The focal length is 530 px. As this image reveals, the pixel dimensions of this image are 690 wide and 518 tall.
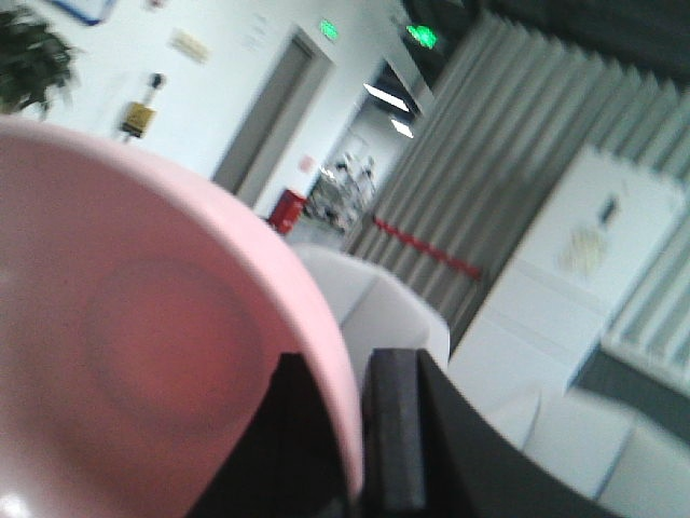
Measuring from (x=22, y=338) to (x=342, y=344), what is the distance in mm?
102

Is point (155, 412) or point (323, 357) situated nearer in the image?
point (323, 357)

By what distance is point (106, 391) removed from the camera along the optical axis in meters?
0.165

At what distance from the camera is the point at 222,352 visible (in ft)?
0.518

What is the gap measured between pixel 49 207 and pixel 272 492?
0.094m

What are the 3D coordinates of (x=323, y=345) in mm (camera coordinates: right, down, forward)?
(-3, 18, 94)

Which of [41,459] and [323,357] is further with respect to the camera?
[41,459]

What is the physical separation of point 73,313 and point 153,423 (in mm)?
41

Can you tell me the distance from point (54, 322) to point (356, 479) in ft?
0.371

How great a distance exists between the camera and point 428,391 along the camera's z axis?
0.098 meters

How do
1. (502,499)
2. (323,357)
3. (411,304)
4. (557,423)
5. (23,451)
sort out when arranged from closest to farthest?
(502,499), (323,357), (23,451), (557,423), (411,304)

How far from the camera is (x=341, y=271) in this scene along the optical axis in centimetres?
109.1

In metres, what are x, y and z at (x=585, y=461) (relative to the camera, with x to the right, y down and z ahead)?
(0.411, 0.360, 0.900)

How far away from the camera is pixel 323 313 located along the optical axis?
110 mm

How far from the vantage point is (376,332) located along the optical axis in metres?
1.017

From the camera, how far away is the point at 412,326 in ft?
3.327

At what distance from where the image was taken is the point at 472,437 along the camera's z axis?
0.084 meters

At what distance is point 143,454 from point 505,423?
84.6cm

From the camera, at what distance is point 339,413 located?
9.0cm

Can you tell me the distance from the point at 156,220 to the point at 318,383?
6.8 cm

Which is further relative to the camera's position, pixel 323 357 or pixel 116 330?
pixel 116 330

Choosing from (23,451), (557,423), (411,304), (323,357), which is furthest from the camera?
(411,304)

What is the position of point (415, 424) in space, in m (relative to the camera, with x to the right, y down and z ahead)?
(0.013, 0.032, 0.095)
